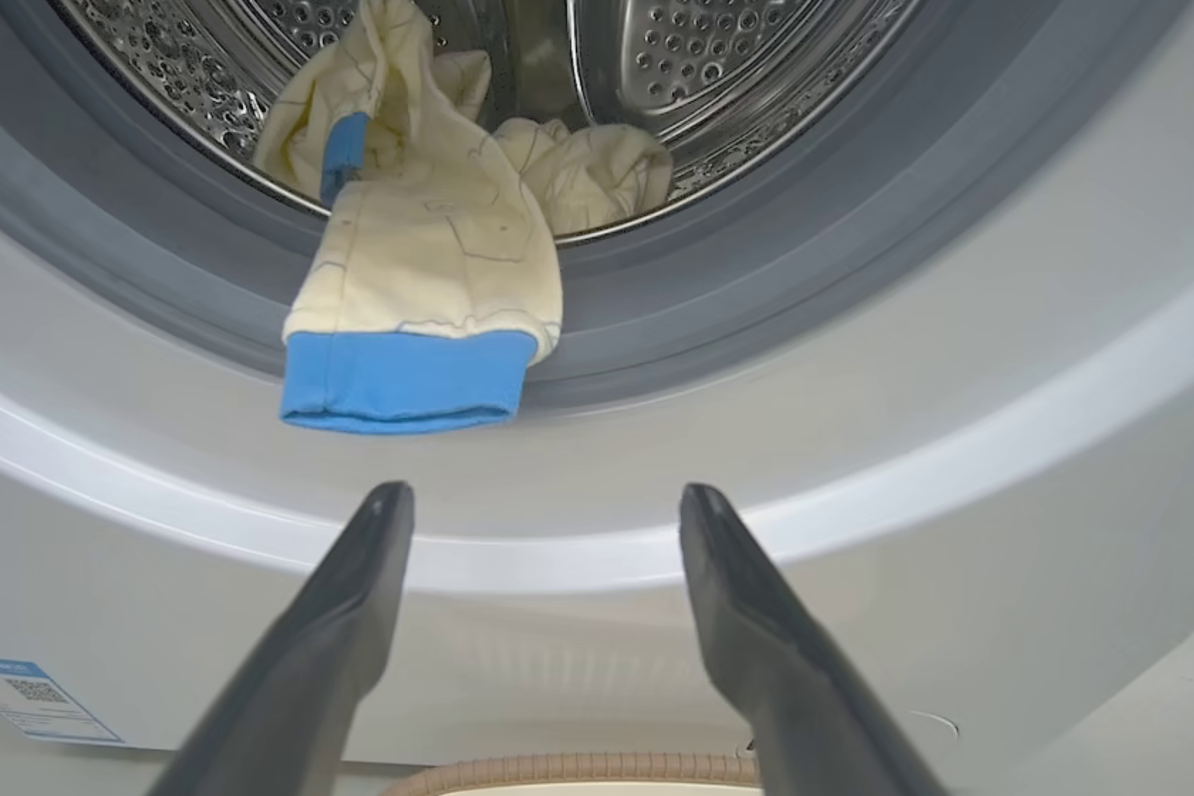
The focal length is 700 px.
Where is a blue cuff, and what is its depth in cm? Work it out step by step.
Location: (401, 383)
Edges: (284, 383), (523, 381)
Span in pixels = √((523 - 284)² + (383 - 381)²) = 239 px
Real span ≈ 6.6 cm
Depth = focal length · real span / span in pixels = 700 · 6.6 / 239 = 19.3 cm
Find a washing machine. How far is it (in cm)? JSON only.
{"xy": [985, 407], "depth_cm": 22.2}
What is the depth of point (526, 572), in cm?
28.0
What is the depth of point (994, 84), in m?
0.17
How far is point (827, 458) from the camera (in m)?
0.25
